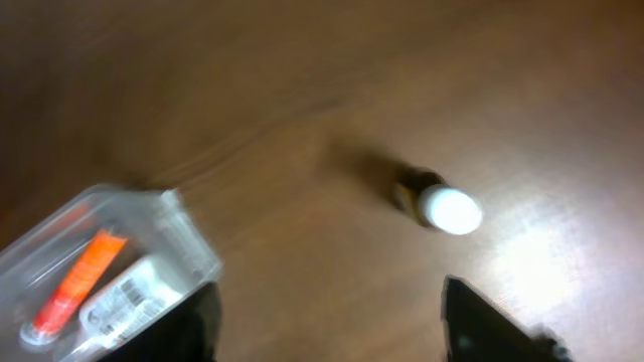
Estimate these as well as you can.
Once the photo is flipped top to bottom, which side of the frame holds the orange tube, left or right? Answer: Left
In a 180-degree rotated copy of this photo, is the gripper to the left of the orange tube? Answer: Yes
